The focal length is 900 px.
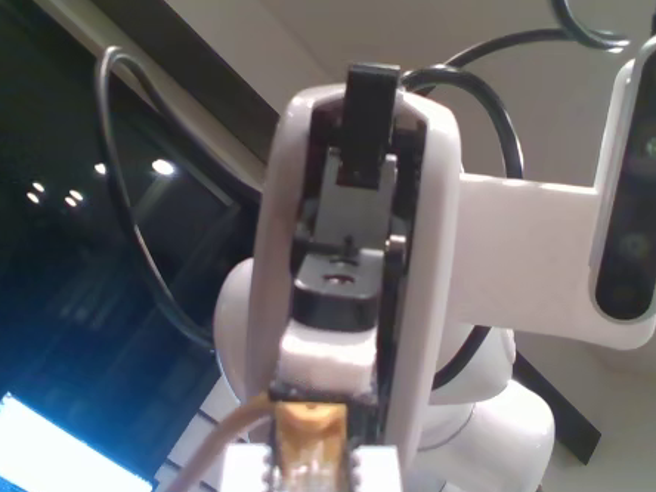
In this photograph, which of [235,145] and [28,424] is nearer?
[28,424]

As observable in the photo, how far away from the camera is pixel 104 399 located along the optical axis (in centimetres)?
290.4

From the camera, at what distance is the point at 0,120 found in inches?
107.84

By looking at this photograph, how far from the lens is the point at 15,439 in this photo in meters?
2.010

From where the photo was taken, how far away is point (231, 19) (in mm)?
2685

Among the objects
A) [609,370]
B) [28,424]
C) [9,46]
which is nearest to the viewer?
[28,424]

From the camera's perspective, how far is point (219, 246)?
10.273 feet

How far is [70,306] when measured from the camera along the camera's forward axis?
2872 mm

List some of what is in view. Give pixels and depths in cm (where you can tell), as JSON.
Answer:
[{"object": "lit monitor", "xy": [34, 491], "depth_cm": 199.6}, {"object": "clear plug", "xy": [306, 488]}]

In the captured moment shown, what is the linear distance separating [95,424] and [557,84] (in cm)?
174.1

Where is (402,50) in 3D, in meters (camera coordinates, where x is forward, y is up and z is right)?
(2.577, 0.554, 0.212)

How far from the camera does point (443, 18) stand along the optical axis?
2.384 m

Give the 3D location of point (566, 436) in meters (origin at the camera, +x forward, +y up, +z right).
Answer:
(3.239, -0.685, 0.857)

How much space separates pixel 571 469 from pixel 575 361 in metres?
0.387

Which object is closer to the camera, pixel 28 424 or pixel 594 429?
pixel 28 424

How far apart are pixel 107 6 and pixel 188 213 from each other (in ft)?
2.387

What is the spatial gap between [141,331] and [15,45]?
0.973 m

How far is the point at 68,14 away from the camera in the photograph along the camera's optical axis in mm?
2606
